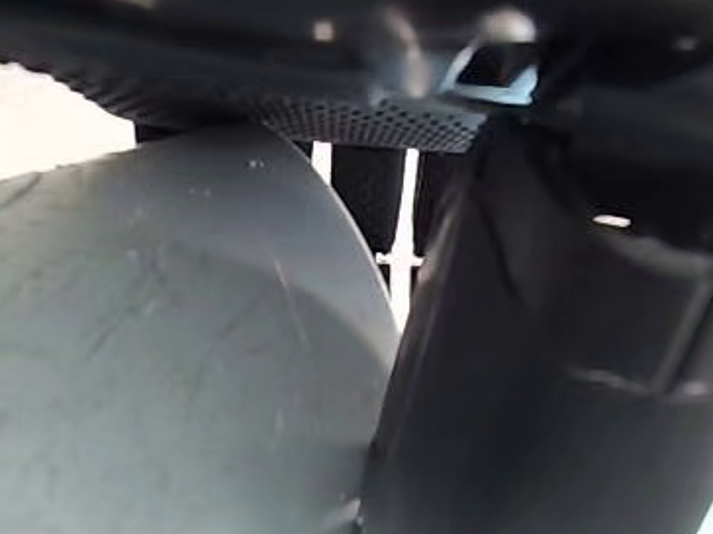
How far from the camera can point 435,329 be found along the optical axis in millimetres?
61

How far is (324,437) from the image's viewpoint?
80 mm

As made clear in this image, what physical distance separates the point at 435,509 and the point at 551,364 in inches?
0.93

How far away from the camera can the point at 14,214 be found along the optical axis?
79 millimetres

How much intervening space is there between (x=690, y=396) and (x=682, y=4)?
3.4cm

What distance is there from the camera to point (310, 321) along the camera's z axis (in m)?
0.08

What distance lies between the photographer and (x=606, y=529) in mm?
60

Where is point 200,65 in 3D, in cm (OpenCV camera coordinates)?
(-1.5, -2.0, 6.0)

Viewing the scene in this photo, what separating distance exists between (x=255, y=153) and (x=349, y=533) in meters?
0.06

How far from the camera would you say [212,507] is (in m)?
0.07

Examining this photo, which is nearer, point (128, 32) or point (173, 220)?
point (128, 32)

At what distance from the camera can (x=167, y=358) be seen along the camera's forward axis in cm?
7.7

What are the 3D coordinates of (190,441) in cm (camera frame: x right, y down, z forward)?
(-2.1, 2.2, 7.5)

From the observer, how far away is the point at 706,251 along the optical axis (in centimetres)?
4.9

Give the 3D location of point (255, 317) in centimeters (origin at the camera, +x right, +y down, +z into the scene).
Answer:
(-1.4, 0.7, 8.1)

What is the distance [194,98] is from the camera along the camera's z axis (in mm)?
74

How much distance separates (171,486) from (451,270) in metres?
0.04

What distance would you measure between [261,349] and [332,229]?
0.02 m

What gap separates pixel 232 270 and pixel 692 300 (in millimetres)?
55

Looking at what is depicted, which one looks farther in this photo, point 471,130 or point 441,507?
point 471,130

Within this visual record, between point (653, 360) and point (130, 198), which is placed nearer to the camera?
point (653, 360)
